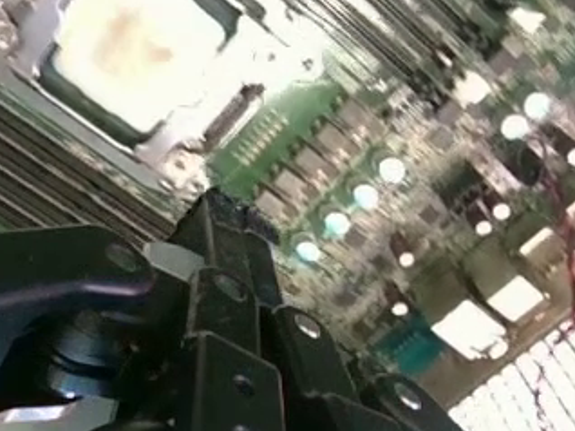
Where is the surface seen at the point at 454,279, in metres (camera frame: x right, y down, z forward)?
(0.059, 0.024, 0.269)

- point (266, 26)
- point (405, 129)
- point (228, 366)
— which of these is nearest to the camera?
point (228, 366)

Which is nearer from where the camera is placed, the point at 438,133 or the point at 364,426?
the point at 364,426

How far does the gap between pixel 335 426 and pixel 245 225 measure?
0.066 metres

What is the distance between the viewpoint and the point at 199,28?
0.221 m

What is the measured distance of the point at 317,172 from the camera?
0.840ft

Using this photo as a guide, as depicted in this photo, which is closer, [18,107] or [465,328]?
[18,107]

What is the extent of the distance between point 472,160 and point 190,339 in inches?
7.30

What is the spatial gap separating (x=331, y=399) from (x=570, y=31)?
0.612 ft

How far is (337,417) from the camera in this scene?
97mm

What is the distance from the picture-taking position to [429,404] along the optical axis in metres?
0.120

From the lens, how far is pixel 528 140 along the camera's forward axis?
0.261 m

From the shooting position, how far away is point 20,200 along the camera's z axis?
244 mm

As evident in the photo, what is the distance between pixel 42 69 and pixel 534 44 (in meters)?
0.156

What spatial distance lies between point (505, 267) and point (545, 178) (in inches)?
1.30

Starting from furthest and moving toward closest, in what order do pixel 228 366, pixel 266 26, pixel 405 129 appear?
pixel 405 129 > pixel 266 26 > pixel 228 366

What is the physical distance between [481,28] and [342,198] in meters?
0.070

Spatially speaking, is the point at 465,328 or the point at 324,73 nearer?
the point at 324,73

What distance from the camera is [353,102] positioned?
9.50 inches

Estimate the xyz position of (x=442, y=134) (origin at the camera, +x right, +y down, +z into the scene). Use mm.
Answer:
(51, -27, 256)

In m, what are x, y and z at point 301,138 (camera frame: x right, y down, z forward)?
(0.004, -0.026, 0.250)

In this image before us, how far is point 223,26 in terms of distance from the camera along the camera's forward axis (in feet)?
0.733

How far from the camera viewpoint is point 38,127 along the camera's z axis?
0.235m
